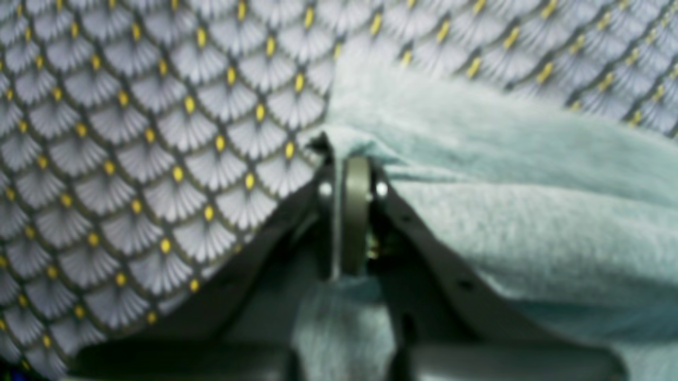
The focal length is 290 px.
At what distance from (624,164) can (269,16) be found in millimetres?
219

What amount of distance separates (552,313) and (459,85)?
0.422 ft

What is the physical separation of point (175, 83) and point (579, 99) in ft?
0.760

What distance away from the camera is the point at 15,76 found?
0.171 metres

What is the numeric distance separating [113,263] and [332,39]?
0.595 ft

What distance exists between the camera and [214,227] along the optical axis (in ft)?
0.536

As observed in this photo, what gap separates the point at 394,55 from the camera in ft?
0.543

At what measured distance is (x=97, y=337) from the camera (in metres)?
0.164

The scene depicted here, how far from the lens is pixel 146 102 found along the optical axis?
0.167 metres

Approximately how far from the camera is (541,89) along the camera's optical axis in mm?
162

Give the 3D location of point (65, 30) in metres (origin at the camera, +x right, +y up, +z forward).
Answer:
(-0.168, 0.099, 0.170)

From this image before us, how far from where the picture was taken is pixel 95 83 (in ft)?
0.549

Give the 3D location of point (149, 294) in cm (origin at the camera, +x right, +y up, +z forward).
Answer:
(-11.1, -5.8, 16.3)

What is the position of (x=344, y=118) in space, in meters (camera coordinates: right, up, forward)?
(0.000, 0.042, 0.162)

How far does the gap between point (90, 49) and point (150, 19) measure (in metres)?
0.040

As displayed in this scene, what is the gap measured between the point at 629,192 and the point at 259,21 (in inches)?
9.05

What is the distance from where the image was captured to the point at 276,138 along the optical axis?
16.4cm

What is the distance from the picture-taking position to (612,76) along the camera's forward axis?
162mm
